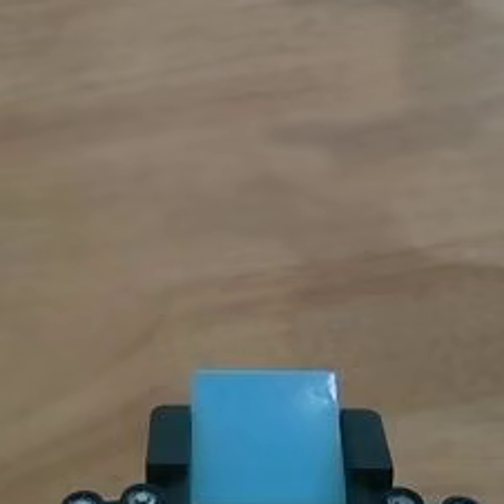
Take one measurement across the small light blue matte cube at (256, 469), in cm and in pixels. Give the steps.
True span ~ 2.8 cm
Edges: (192, 469), (342, 469)
Span in the image = 342 - 192 = 150 px
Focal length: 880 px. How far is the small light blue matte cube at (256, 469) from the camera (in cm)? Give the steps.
Depth = focal length * true span / span in the image = 880 * 2.8 / 150 = 16.4 cm
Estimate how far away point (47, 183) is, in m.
0.356
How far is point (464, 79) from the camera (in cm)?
36.8
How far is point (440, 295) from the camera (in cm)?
30.5
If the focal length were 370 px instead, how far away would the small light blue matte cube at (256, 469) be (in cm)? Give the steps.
Depth = focal length * true span / span in the image = 370 * 2.8 / 150 = 6.9 cm
